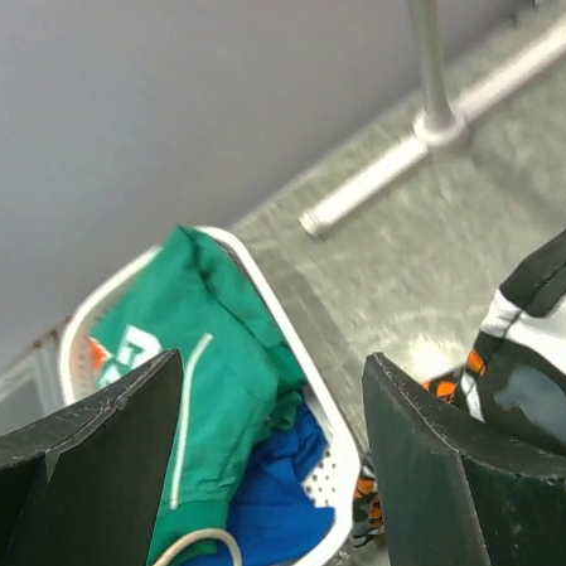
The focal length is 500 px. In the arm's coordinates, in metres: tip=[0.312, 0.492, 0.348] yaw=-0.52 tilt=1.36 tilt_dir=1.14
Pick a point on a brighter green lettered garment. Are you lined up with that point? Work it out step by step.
Brighter green lettered garment: pixel (194, 378)
Where the gripper would land, going straight down: (429, 483)
Gap right in the picture ≈ -0.185 m
Gap up in the picture ≈ 0.086 m
Picture right, in the arm's axes = (cos(yaw), sin(yaw)) = (cos(-0.52), sin(-0.52)) = (0.868, -0.497)
Picture up, in the arm's axes = (-sin(yaw), cos(yaw)) = (0.497, 0.868)
Move = gap right × picture right + gap up × picture up = -0.185 × (0.868, -0.497) + 0.086 × (0.497, 0.868) = (-0.118, 0.167) m
New position = tip + move = (0.312, 0.492) + (-0.118, 0.167) = (0.194, 0.659) m
Length of the move = √((-0.118)² + 0.167²) = 0.204 m
Lined up (within 0.02 m)? 0.204 ≥ 0.02, so no
